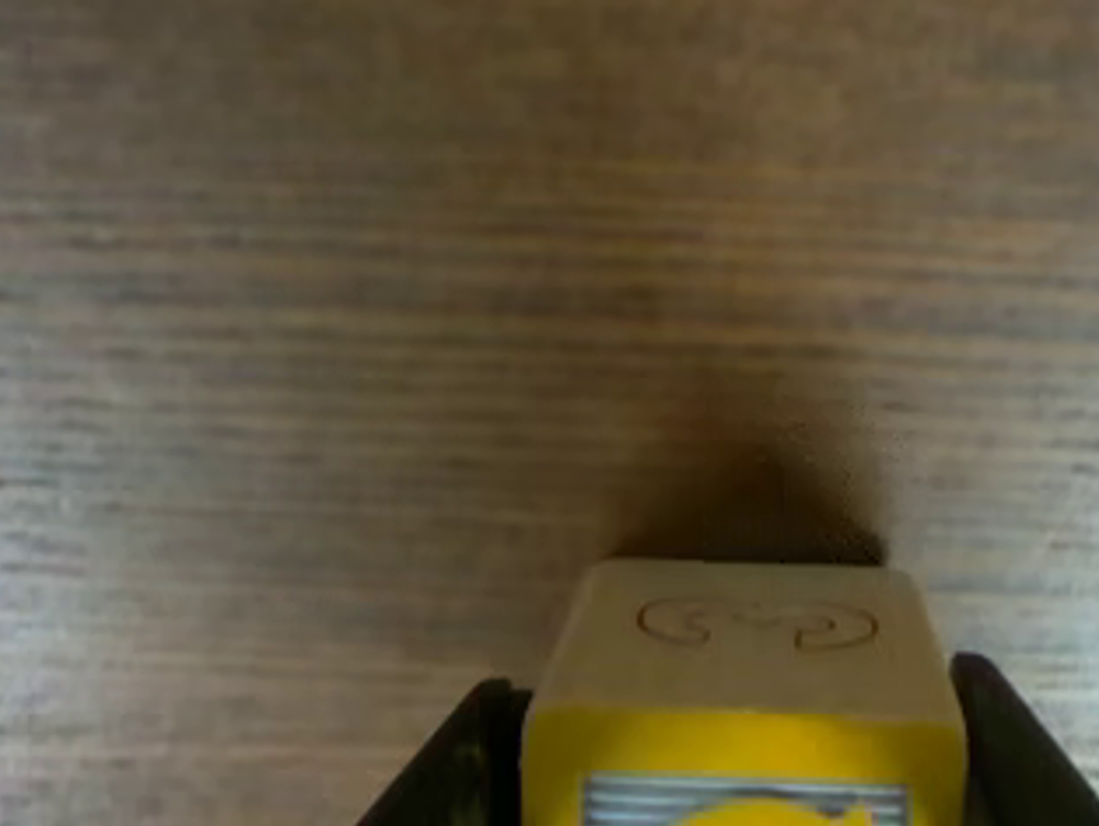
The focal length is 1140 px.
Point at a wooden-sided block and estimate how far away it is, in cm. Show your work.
Location: (747, 740)
Endpoints: (523, 763), (964, 763)
Span in the image = 964 - 523 = 441 px
Real span ≈ 3.0 cm
Distance = focal length * real span / span in the image = 1140 * 3.0 / 441 = 7.8 cm
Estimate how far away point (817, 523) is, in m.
0.104
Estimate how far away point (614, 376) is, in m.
0.099
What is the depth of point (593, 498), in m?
0.103
